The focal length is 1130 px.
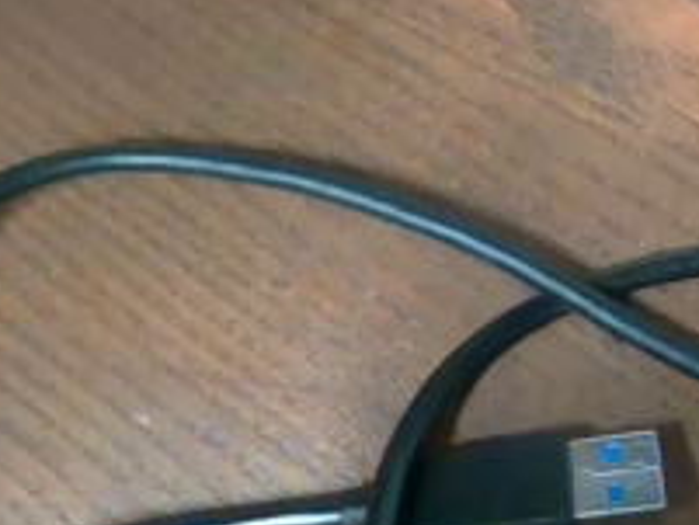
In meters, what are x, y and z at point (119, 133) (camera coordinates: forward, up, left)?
(0.188, 0.020, 0.037)

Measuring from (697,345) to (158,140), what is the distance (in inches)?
3.56

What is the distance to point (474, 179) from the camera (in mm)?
175

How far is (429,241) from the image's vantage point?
0.569 ft

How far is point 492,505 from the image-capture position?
0.156 metres

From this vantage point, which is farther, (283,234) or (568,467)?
(283,234)

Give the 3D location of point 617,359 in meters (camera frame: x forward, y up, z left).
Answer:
(0.163, -0.014, -0.039)

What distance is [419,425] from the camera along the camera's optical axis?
162 millimetres

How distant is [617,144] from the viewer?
17.3 cm

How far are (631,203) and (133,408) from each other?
0.268 ft

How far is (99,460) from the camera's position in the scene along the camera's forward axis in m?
0.172

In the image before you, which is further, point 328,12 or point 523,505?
point 328,12

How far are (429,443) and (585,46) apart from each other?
0.066m

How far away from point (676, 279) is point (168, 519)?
0.083 m

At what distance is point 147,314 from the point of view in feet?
0.583

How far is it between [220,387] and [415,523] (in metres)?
0.037

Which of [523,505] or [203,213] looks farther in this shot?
[203,213]

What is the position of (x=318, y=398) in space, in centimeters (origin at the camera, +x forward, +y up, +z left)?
(16.9, -2.1, 0.5)

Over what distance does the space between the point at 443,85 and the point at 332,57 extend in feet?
0.062

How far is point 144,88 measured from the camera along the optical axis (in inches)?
7.47

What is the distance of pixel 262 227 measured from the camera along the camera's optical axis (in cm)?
17.9
